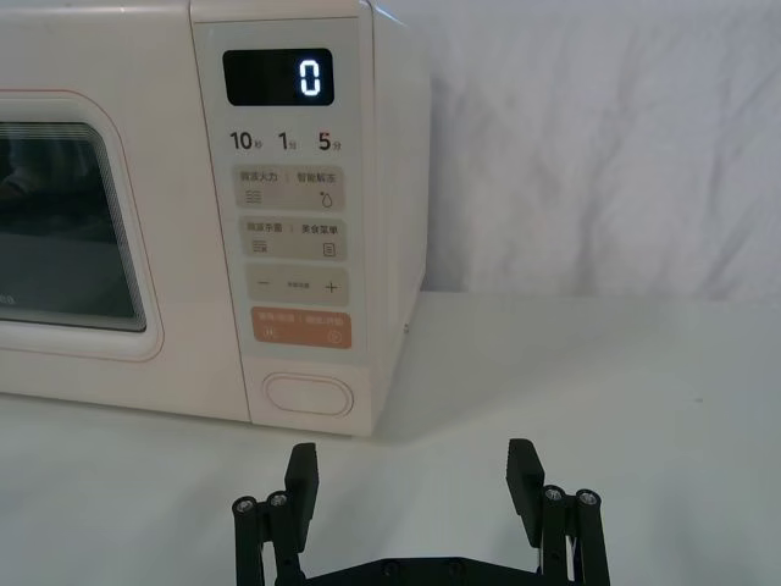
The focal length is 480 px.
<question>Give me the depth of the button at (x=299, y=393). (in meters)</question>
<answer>0.296m from the camera.</answer>
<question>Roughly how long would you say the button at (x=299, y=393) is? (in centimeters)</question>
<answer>Estimated 5.6cm.</answer>
